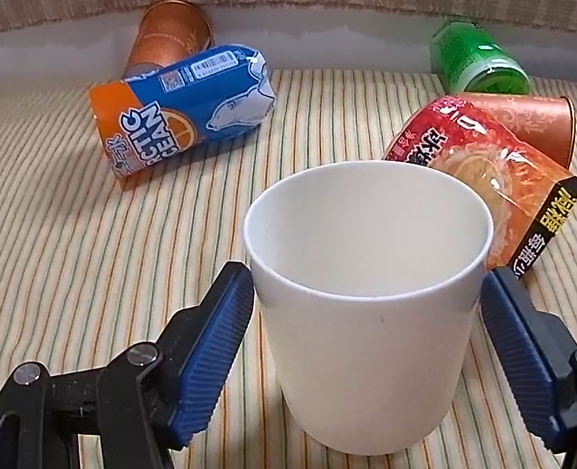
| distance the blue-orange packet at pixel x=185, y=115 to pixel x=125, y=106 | 40 millimetres |
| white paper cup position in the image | x=370, y=307 |
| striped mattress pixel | x=21, y=265 |
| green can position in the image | x=476, y=60 |
